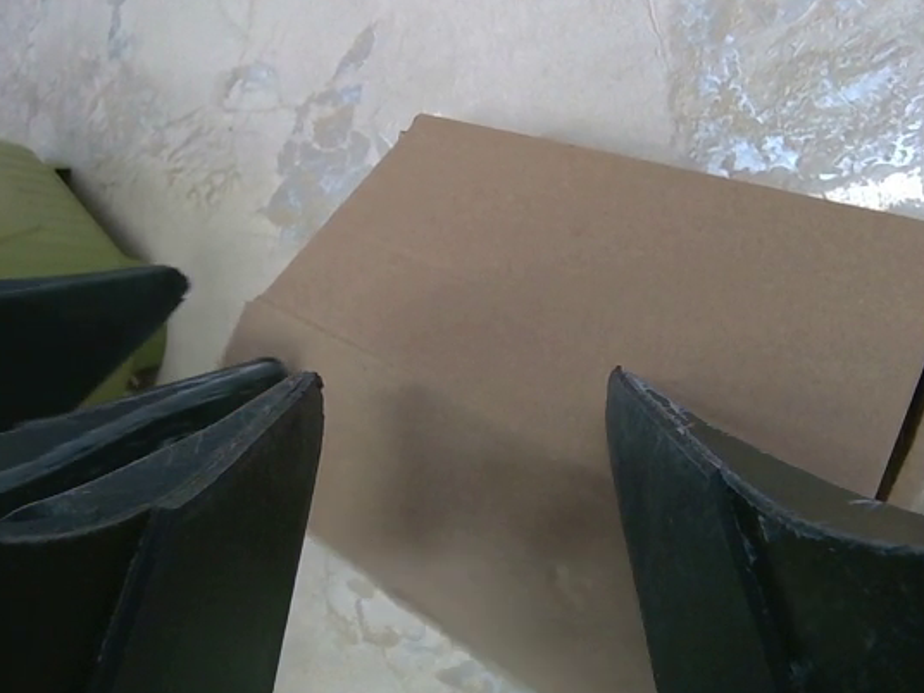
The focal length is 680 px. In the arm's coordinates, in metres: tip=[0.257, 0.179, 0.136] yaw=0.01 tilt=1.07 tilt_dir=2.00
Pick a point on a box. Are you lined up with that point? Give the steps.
Box: pixel (466, 304)
Spot straight below the gripper: (524, 381)
Offset right in the image ≈ -0.023 m
Offset up in the image ≈ 0.020 m
Image right, in the arm's axes = (cos(yaw), sin(yaw)) = (cos(0.01), sin(0.01)) = (1.000, 0.010)
Image up, in the arm's axes = (-sin(yaw), cos(yaw)) = (-0.010, 1.000)
Move = offset right × image right + offset up × image up = -0.023 × (1.000, 0.010) + 0.020 × (-0.010, 1.000) = (-0.023, 0.020) m
Goal = tip + move = (0.257, 0.179) + (-0.023, 0.020) = (0.234, 0.199) m
Length of the move = √((-0.023)² + 0.020²) = 0.030 m
Lined up (within 0.02 m)? 0.030 ≥ 0.02, so no
